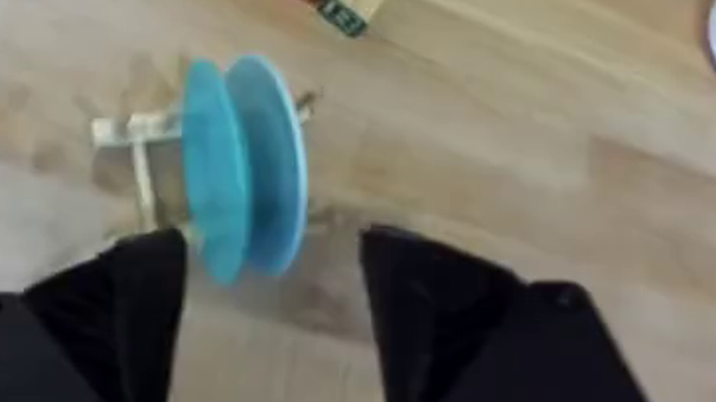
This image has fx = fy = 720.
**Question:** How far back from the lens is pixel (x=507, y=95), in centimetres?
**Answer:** 49.9 cm

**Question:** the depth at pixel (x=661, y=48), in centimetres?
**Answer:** 54.7 cm

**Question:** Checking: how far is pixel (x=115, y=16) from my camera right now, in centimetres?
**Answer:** 40.7 cm

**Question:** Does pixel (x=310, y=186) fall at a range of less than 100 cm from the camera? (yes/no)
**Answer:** yes

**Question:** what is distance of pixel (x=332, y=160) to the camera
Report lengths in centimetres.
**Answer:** 45.0 cm

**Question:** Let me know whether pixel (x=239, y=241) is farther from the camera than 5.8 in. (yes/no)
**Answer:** yes

